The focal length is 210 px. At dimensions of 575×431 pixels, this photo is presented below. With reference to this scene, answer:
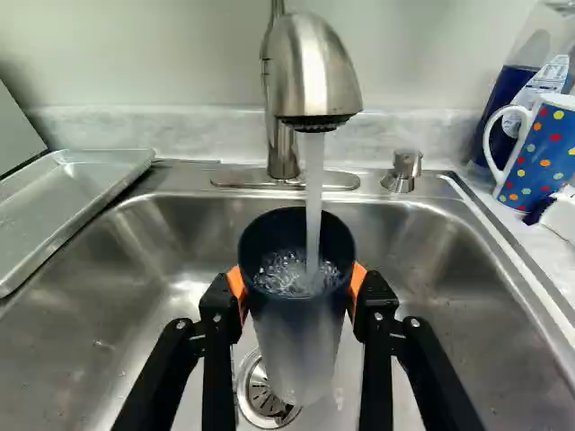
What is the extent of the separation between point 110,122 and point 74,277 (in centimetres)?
30.7

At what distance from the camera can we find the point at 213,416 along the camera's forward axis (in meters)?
0.080

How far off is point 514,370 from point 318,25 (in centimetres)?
34.2

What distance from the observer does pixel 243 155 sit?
1.420 feet

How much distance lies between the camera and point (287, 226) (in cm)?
15.5

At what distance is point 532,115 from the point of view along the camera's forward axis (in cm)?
26.2

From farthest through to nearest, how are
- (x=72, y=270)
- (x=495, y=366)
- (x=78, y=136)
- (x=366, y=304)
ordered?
(x=78, y=136)
(x=72, y=270)
(x=495, y=366)
(x=366, y=304)

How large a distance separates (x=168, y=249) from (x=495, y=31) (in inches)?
25.63

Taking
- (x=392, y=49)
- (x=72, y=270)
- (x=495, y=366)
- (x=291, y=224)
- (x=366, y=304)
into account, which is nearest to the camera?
(x=366, y=304)

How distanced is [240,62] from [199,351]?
42.0 cm

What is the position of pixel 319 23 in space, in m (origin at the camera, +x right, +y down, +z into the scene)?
(0.013, -0.111, 0.117)

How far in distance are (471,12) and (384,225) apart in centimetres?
33.4

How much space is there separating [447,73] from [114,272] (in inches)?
24.71

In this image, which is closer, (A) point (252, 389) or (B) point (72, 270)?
(B) point (72, 270)

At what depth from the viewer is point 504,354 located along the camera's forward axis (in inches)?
8.66

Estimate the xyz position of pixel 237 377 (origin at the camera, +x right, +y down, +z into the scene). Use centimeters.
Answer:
(-9.4, 24.8, 34.5)

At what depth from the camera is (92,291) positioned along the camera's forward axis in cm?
30.2

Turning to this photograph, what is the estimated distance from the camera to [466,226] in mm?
295

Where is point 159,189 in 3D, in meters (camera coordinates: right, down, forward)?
(-0.233, -0.058, 0.366)

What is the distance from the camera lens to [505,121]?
298 mm

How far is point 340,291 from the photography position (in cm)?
10.9

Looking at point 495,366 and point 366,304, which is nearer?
point 366,304

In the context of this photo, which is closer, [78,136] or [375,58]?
[375,58]
